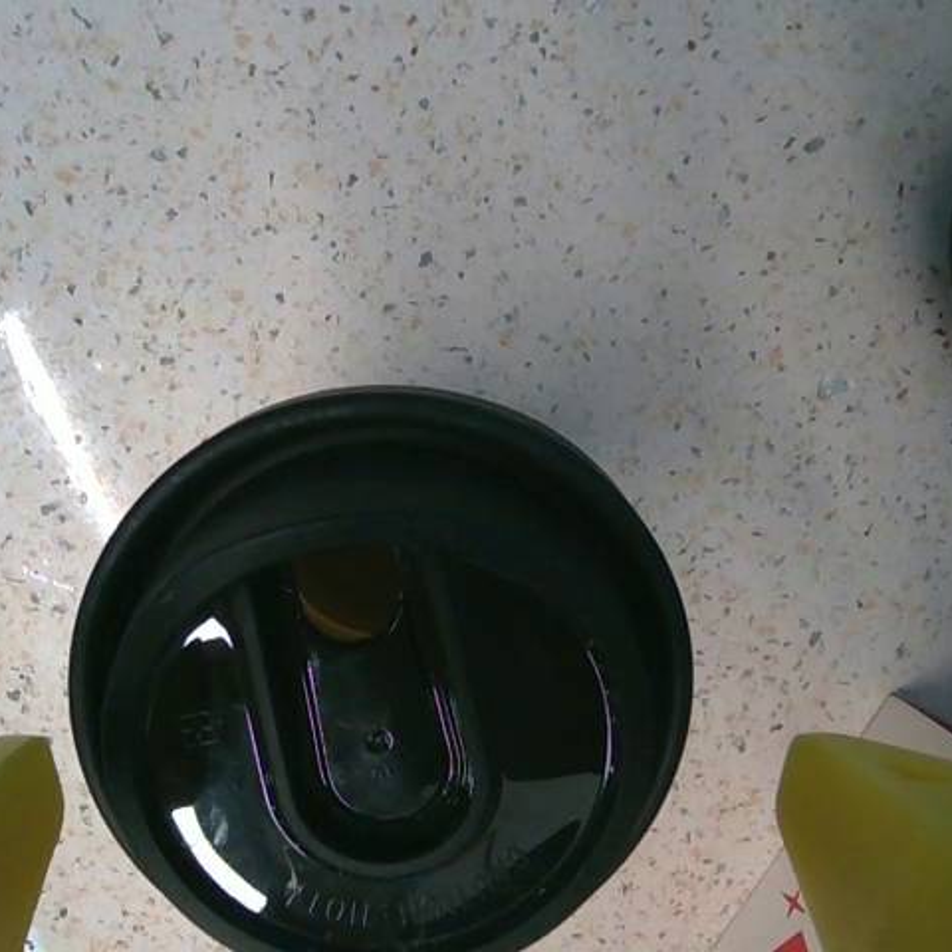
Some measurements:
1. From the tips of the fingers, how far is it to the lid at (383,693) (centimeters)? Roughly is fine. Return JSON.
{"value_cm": 1}
